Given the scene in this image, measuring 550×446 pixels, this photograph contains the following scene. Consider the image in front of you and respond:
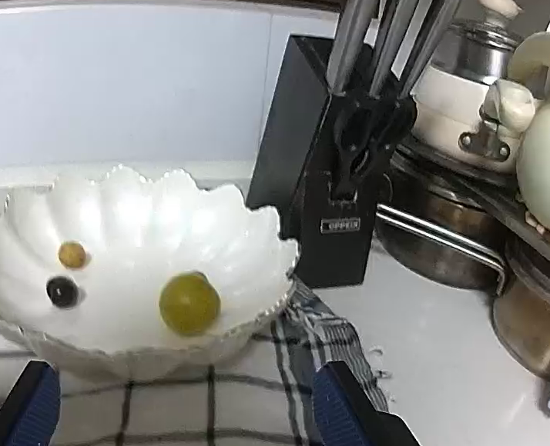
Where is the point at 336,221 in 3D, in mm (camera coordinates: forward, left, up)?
(450, -58, 2)

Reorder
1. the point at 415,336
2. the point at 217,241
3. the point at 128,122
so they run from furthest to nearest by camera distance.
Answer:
the point at 128,122, the point at 217,241, the point at 415,336

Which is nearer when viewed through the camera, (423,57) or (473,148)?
(423,57)

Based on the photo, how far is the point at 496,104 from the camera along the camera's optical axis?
0.334 m

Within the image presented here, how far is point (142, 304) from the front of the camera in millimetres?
399

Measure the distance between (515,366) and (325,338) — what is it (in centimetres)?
19.8

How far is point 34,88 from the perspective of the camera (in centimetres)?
46.2

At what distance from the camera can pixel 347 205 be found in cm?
44.9

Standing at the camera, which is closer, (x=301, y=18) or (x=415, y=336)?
(x=415, y=336)

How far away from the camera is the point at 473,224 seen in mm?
474

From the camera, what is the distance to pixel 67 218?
457 mm

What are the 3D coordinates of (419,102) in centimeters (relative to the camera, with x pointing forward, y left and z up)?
(50.2, -16.4, 13.2)

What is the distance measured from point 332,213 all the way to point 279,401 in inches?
7.30

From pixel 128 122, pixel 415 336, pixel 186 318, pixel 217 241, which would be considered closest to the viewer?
pixel 186 318

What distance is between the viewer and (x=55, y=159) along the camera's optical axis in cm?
51.1

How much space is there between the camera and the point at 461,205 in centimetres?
47.1

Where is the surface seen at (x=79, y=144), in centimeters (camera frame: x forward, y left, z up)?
(51.3, 22.4, 9.4)

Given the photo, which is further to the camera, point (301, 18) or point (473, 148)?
point (301, 18)

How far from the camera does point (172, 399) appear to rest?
0.319 m

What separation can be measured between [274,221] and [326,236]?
5.2cm

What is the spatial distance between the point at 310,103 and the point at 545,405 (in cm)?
34.6

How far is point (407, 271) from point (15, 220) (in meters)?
0.423

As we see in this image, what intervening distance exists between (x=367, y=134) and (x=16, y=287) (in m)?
0.327
